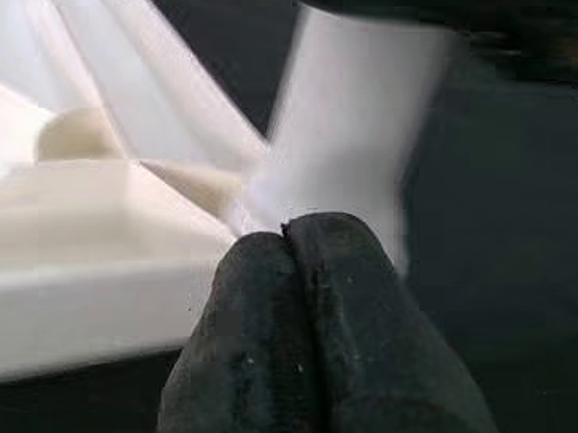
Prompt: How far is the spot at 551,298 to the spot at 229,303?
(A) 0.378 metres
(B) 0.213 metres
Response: (B)

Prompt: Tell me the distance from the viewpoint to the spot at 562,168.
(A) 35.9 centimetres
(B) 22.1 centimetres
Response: (A)

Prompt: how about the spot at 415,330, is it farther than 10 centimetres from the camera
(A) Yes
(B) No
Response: (B)

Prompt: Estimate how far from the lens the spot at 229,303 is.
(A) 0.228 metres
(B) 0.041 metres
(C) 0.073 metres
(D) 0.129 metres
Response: (C)

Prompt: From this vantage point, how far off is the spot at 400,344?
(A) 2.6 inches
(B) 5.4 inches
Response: (A)

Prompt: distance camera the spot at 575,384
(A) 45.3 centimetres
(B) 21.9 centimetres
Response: (B)

